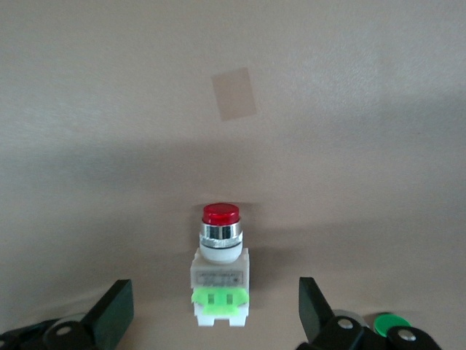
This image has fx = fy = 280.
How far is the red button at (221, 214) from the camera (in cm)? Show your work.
Real size ≈ 2.2 cm
Endpoints: (203, 214), (239, 214)
Apparent size = 239 - 203 = 36 px
Depth = focal length * real size / apparent size = 280 * 2.2 / 36 = 17.1 cm
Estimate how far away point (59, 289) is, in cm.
20.4
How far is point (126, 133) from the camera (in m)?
0.182
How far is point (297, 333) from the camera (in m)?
0.208
